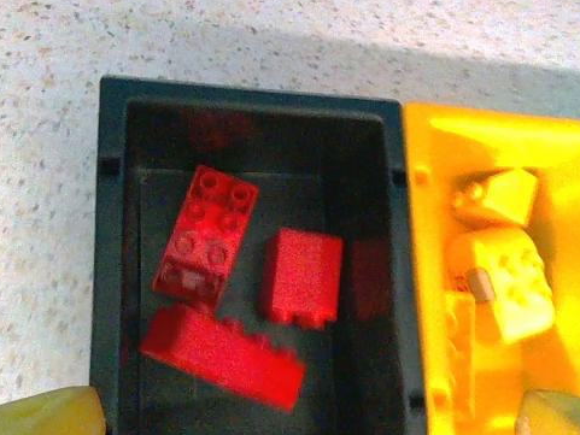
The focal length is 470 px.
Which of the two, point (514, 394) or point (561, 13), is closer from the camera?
point (514, 394)

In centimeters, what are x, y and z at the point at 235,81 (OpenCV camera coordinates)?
(-3.1, -7.7, 27.1)

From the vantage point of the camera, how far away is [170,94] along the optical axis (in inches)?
6.97

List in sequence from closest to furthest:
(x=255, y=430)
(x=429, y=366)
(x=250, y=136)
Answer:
(x=429, y=366) → (x=250, y=136) → (x=255, y=430)

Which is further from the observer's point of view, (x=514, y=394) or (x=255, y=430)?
(x=514, y=394)

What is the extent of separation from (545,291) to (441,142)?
9.8cm

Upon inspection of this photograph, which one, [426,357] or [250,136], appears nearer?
[426,357]

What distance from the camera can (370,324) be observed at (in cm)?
20.3

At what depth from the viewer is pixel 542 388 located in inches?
10.20

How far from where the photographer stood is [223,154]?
0.747 feet

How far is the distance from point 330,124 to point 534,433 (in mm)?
144

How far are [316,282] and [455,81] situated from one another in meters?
0.179

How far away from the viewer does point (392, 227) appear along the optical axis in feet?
0.617

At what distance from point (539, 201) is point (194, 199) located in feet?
0.632

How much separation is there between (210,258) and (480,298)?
144 millimetres

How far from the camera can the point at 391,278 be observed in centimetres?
18.5

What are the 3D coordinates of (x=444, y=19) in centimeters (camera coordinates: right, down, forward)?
(10.4, -13.3, 32.0)

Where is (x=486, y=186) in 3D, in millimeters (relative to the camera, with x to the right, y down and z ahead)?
(110, -17, 260)

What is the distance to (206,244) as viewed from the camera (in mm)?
223

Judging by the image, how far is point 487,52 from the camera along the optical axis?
1.061 ft

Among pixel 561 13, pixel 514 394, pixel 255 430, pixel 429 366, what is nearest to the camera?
pixel 429 366

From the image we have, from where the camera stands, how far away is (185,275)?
0.716ft

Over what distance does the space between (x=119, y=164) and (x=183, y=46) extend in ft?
0.417
